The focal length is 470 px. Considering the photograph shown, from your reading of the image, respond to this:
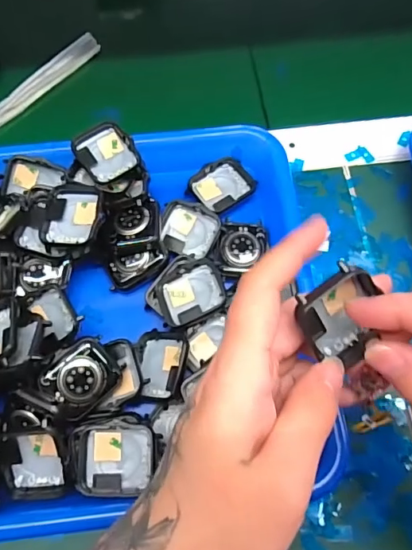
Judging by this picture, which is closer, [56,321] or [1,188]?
[56,321]

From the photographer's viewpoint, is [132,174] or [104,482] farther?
[132,174]

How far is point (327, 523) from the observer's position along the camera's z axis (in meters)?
0.275

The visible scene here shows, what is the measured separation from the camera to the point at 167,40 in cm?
182.2

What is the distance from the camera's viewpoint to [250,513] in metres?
0.164

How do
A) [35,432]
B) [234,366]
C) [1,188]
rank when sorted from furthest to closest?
[1,188] → [35,432] → [234,366]

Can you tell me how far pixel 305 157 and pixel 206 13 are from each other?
65.52 inches

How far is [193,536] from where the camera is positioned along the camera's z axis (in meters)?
0.167

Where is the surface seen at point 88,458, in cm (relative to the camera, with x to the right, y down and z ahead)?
(-6.6, 10.3, 26.5)

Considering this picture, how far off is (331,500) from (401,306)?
15.6cm

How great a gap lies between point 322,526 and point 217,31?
73.92 inches

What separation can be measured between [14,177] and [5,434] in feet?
0.567

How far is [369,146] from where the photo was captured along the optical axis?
0.372 metres

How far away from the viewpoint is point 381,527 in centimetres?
27.7

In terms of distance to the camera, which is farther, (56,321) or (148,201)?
(148,201)

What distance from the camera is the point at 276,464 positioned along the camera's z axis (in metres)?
0.172

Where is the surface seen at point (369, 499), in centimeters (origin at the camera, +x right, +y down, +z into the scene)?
(9.7, 13.3, 28.1)

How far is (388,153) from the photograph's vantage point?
367 mm

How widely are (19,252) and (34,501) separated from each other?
0.486 ft

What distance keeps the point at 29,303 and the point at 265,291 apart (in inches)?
6.67

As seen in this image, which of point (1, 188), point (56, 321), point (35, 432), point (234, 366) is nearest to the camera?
point (234, 366)

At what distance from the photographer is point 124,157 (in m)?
0.328

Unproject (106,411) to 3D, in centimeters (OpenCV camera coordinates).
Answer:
(-5.9, 8.1, 27.8)
